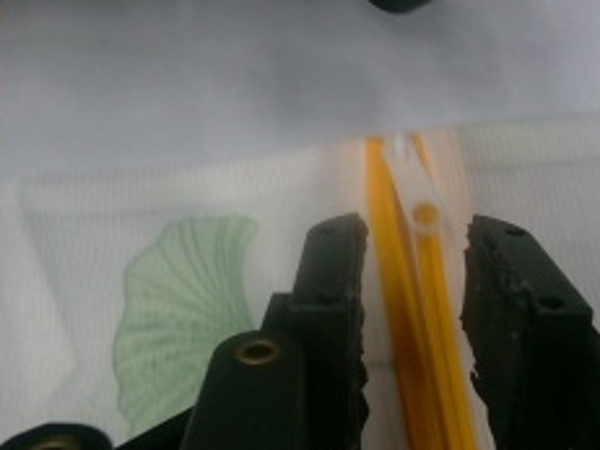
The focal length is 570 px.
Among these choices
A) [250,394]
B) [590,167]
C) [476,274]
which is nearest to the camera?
[250,394]

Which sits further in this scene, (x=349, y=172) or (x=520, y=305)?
(x=349, y=172)

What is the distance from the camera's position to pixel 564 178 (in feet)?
0.427

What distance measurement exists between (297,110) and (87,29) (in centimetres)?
6.5

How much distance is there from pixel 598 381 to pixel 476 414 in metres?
0.033

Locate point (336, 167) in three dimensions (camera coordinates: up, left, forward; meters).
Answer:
(0.014, -0.009, 0.138)

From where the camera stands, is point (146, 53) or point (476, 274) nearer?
point (476, 274)

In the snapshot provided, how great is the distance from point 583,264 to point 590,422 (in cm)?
6.3

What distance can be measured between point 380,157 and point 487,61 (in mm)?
42

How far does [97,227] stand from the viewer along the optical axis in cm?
13.8

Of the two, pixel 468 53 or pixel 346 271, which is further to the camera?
pixel 468 53

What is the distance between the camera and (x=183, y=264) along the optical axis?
13.2 centimetres

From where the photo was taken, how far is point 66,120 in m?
0.151

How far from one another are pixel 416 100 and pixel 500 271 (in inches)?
2.98

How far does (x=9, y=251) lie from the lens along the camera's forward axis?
0.138m

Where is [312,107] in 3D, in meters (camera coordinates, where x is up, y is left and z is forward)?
(0.030, -0.004, 0.146)

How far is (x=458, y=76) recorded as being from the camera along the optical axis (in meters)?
0.146

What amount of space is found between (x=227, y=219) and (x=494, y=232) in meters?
0.067

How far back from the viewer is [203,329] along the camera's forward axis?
0.406 feet

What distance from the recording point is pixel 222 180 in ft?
0.458

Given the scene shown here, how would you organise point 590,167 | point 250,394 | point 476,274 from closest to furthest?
point 250,394
point 476,274
point 590,167

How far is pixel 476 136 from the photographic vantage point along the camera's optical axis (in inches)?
5.43

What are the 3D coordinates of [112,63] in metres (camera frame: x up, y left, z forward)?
(0.043, 0.050, 0.158)
